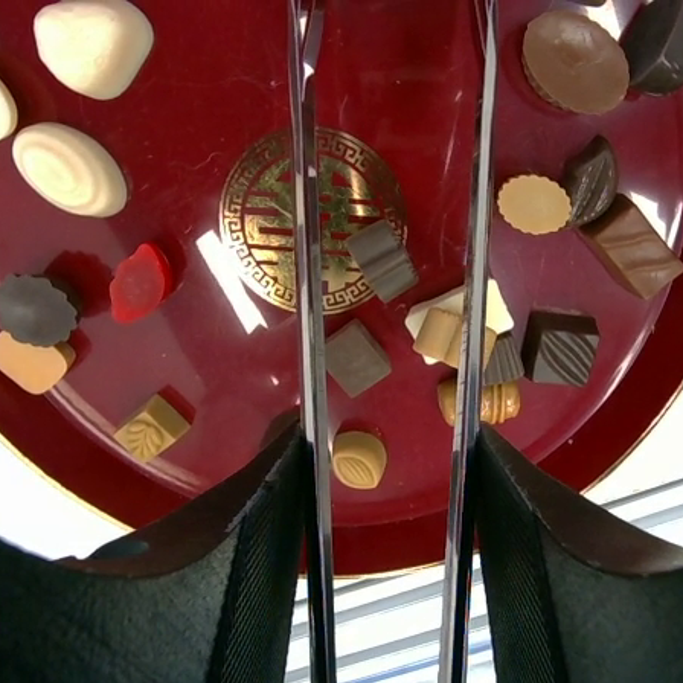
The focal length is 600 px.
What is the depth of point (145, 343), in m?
0.244
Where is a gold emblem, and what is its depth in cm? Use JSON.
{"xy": [359, 186], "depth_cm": 21.8}
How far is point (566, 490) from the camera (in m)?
0.103
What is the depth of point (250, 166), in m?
0.216
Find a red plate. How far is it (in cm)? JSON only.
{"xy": [195, 137], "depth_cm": 21.2}
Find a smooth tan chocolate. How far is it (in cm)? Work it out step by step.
Position in the image: (575, 64)
Edges: (525, 38), (627, 89)
Apparent size = sqrt((627 - 525)**2 + (89 - 38)**2) = 114 px
Real size ~ 3.6 cm
Distance from the camera = focal length * real size / apparent size = 600 * 3.6 / 114 = 18.9 cm
